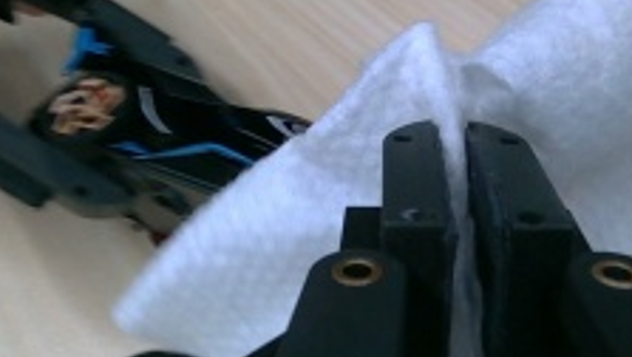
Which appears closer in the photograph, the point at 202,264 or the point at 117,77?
the point at 202,264

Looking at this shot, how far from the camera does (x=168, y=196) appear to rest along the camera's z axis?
16.7 centimetres

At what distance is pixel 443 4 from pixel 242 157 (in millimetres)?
121

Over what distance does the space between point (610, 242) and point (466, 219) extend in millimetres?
66

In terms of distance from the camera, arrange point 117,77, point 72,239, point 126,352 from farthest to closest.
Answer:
1. point 72,239
2. point 126,352
3. point 117,77

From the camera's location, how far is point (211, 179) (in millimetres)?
157

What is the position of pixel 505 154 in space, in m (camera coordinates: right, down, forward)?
(0.028, -0.003, 0.087)

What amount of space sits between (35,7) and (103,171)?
0.060m

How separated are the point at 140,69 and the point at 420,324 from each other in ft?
0.379

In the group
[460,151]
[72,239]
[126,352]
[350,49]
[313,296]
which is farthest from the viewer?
[350,49]

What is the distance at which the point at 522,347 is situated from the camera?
74 mm

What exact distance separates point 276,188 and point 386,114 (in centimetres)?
2.2

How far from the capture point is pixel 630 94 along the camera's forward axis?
0.351ft

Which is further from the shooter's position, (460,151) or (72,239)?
(72,239)

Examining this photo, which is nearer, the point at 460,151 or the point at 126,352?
the point at 460,151

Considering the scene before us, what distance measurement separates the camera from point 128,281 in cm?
19.9

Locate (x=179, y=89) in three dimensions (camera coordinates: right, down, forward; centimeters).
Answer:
(-3.5, -2.3, 16.4)

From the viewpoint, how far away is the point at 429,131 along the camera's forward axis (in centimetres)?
9.3

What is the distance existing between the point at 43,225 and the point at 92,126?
80 mm

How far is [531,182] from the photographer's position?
7.8 centimetres

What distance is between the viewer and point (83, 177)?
15.7 cm

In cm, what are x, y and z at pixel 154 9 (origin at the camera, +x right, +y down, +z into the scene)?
(-6.8, -7.3, 26.8)

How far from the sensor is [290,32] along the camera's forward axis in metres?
0.245
